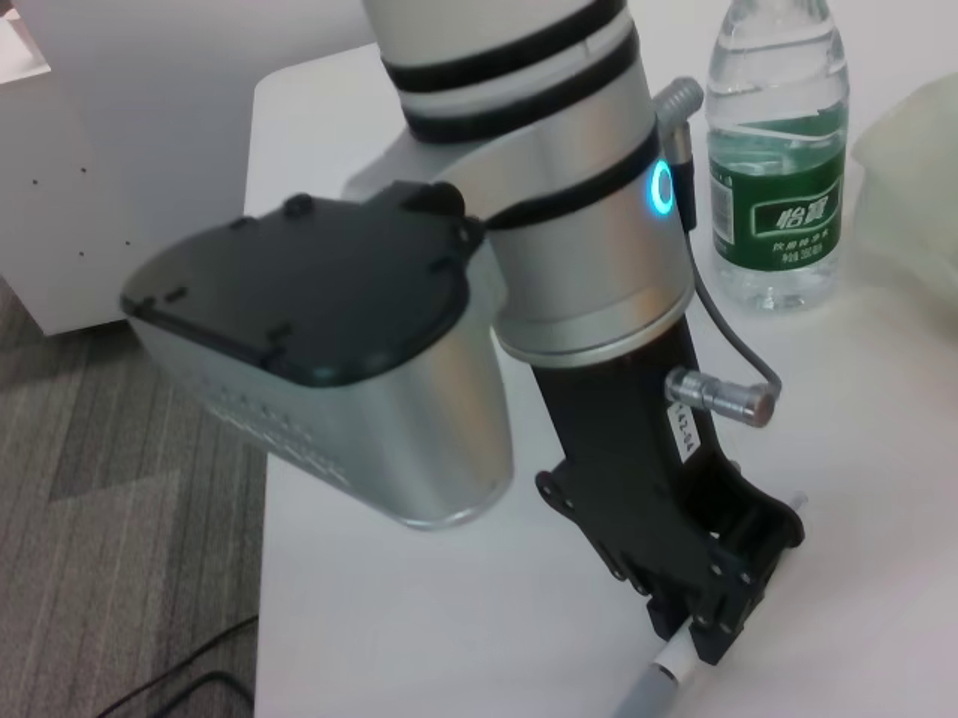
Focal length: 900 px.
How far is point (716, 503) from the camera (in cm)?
23.6
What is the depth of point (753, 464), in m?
0.39
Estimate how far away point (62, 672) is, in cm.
129.8
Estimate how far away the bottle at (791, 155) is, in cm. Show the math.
Real size ≈ 5.6 cm
Endpoints: (710, 155), (844, 155)
Size in pixels = 844 - 710 = 134 px
Depth = focal length · real size / size in pixels = 900 · 5.6 / 134 = 37.6 cm
